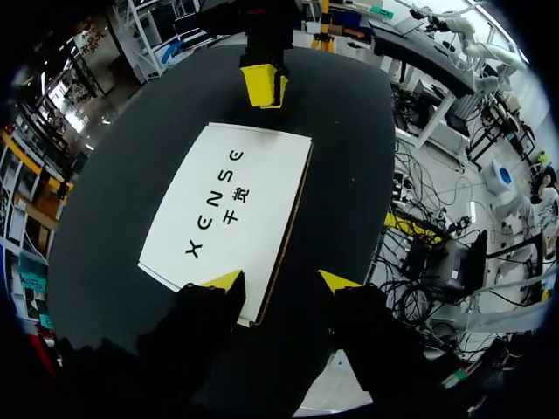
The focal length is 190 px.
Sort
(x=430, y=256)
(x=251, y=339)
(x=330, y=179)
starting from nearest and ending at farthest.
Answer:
(x=251, y=339) → (x=330, y=179) → (x=430, y=256)

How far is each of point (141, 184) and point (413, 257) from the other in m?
1.112

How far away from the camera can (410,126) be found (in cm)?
117.1

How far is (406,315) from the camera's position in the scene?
638 millimetres

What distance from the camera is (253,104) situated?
14.8cm

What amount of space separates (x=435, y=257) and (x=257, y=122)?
1.024m

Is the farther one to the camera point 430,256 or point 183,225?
point 430,256

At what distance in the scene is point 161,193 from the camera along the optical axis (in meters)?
0.223

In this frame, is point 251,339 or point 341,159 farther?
point 341,159

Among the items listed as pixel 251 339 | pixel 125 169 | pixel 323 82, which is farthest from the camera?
pixel 323 82

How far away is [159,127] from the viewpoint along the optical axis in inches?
11.06

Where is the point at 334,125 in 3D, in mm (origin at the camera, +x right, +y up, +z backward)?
(82, 121, -254)

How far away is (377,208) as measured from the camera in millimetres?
203

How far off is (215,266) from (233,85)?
0.342 m

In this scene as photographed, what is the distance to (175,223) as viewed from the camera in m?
0.167

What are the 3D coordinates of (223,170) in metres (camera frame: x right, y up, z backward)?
(-0.060, 0.036, -0.184)

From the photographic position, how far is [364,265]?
179 millimetres

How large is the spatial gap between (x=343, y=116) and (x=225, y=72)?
30.6 centimetres

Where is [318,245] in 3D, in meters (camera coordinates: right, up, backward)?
(0.040, -0.043, -0.190)

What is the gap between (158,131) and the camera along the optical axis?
276mm

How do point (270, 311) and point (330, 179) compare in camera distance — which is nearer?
point (270, 311)

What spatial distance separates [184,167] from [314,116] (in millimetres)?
203

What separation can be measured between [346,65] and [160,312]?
23.70 inches
